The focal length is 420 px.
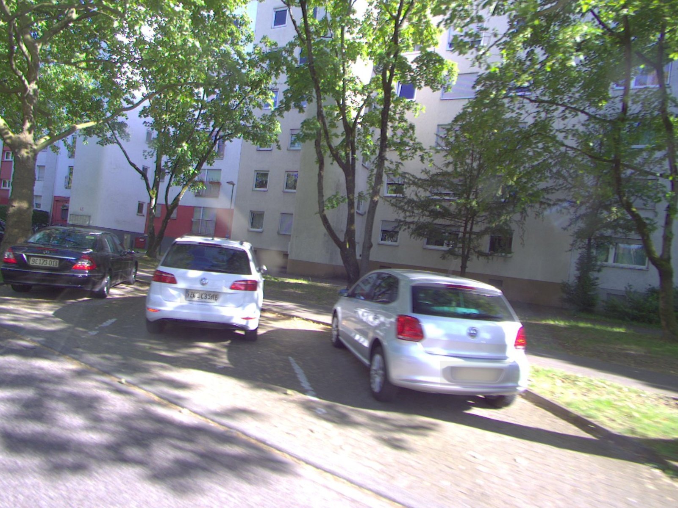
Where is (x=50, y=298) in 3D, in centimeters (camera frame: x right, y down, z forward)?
(-584, 86, 818)

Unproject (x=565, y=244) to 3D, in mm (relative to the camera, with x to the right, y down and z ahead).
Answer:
(11320, -425, 21492)

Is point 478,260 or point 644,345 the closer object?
point 644,345

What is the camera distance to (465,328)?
4351mm

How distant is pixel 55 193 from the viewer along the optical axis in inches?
1497

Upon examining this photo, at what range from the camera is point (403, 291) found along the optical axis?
4.73 metres

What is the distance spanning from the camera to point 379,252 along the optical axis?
2524 centimetres

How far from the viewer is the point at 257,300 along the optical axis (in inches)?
250

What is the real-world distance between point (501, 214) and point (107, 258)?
51.6 feet

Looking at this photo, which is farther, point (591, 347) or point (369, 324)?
point (591, 347)

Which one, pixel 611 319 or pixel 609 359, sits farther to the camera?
pixel 611 319

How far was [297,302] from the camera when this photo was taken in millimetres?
11678

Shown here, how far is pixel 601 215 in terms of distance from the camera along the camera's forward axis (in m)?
18.3

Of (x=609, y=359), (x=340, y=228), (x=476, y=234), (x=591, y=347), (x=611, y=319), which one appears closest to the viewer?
(x=609, y=359)

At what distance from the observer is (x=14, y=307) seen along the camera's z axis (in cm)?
700

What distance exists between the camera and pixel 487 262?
22.9 meters

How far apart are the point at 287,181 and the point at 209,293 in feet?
75.8

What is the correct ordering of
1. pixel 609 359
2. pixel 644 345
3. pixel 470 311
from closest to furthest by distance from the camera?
pixel 470 311, pixel 609 359, pixel 644 345

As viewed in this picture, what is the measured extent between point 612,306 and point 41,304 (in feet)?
63.4

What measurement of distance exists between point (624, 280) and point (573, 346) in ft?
43.5

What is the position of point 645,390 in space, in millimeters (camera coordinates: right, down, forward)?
(4451, 1923, 6253)

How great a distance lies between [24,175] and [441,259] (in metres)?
19.3

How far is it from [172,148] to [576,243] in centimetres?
1903
